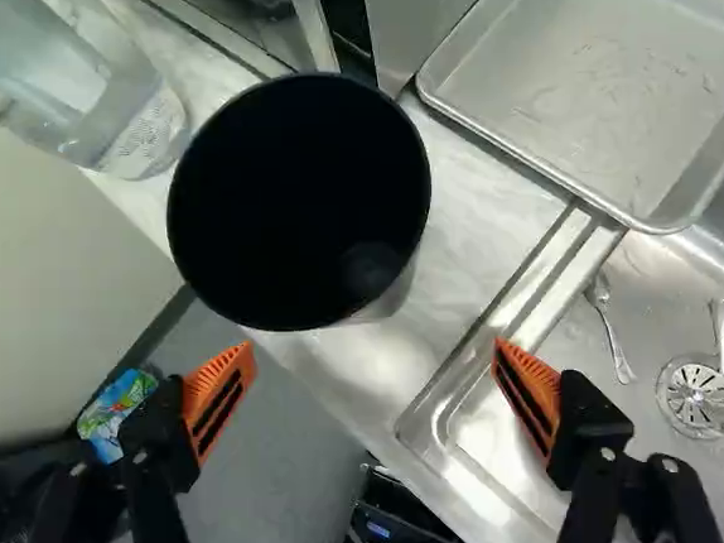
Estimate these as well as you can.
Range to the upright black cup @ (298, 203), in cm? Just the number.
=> 18
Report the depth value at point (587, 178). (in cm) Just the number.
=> 24
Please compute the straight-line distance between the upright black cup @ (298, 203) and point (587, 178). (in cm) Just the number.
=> 23
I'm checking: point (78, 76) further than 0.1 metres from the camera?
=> yes
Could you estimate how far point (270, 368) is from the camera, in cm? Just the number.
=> 113
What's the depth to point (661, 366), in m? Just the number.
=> 0.38
